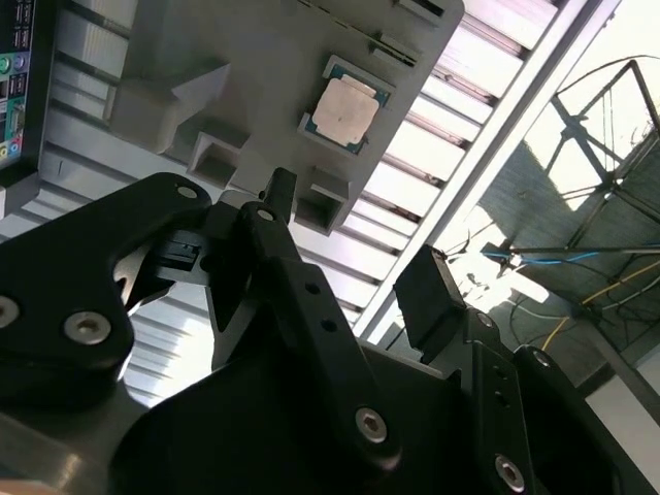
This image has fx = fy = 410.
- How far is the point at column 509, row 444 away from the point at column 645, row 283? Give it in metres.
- I get 1.673 m.
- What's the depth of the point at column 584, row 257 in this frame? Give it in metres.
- 1.325 m.
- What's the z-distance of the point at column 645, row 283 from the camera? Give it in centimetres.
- Its depth is about 137.4 cm.
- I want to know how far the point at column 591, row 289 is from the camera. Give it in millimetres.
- Approximately 1389 mm.
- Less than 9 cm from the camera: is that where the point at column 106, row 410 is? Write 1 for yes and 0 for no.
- 1
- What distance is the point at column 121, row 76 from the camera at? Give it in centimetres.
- I'd estimate 32.7 cm.
